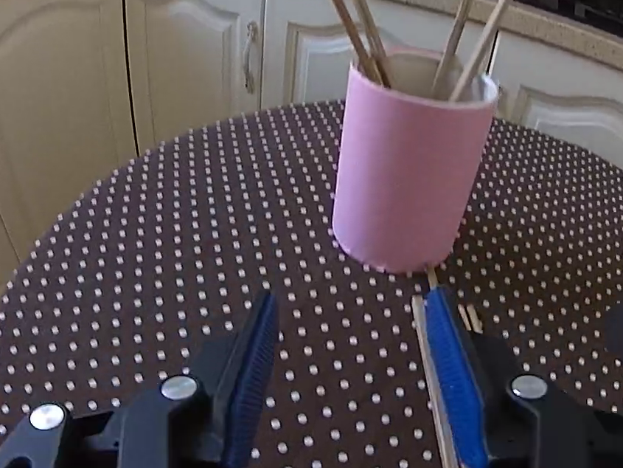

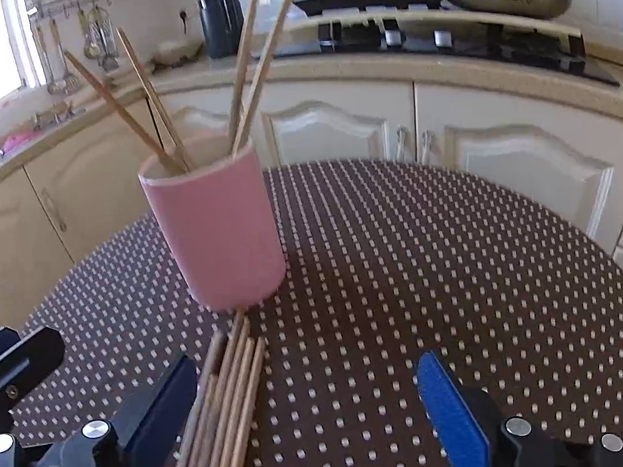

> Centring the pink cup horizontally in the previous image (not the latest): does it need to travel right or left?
left
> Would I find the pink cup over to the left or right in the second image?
left
